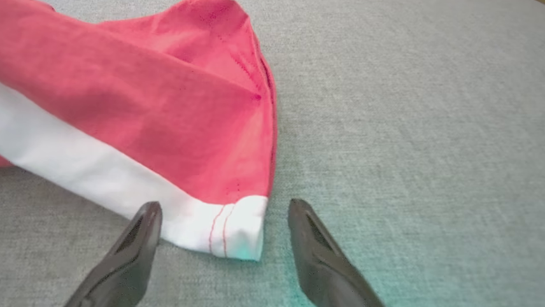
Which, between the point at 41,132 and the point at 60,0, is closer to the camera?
the point at 41,132

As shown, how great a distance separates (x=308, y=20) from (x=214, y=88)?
12.2 cm

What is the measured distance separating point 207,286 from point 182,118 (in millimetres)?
69

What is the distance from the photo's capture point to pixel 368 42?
218 millimetres

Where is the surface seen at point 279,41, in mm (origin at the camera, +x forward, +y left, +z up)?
(207, -4, 70)

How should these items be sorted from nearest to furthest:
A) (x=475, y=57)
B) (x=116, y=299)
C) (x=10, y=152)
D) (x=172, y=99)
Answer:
(x=116, y=299), (x=10, y=152), (x=172, y=99), (x=475, y=57)

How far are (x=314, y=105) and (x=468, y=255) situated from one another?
90 mm

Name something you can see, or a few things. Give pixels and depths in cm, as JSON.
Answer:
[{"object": "garment", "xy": [228, 229], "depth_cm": 10.5}]

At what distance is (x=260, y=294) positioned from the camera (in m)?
0.10

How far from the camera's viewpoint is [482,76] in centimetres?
20.4

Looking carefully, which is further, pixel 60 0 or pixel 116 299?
pixel 60 0

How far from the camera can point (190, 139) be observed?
129 millimetres

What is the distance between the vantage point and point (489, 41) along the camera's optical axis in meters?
0.24

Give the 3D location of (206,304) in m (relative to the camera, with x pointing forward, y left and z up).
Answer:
(0.096, 0.021, -0.049)

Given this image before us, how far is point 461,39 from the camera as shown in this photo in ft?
0.77

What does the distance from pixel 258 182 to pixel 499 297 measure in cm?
9.1

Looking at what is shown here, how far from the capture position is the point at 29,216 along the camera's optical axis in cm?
10.4

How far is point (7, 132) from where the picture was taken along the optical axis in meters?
0.10
